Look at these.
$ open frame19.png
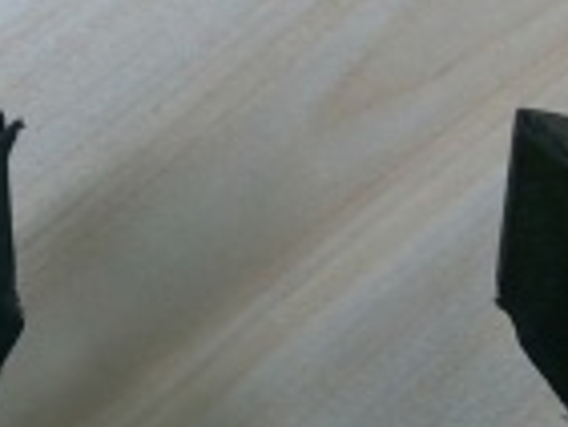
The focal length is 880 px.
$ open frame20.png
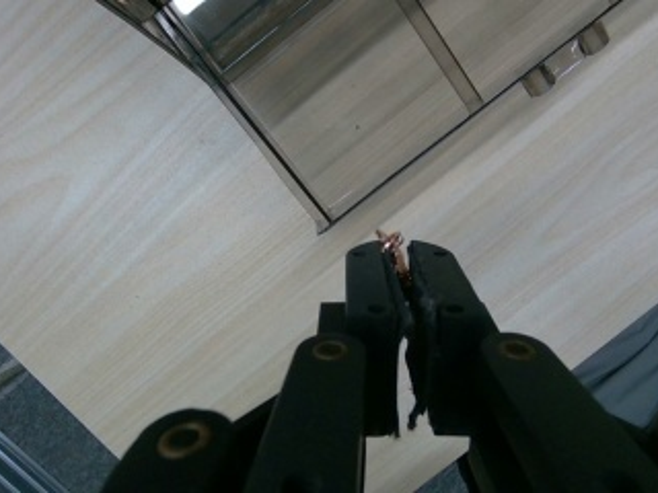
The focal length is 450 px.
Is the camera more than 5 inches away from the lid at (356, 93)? Yes.
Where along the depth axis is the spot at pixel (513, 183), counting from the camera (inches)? 8.4 inches.
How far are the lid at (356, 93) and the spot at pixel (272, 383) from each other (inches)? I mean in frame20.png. 5.8 inches.
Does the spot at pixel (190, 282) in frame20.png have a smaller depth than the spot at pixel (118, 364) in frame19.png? No.
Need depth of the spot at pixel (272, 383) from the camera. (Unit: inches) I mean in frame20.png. 8.9 inches.
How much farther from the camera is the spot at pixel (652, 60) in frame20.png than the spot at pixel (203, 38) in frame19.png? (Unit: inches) 2.9 inches.
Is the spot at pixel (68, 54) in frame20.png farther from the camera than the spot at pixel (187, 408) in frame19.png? Yes.
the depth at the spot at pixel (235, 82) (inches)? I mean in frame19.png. 5.2 inches.
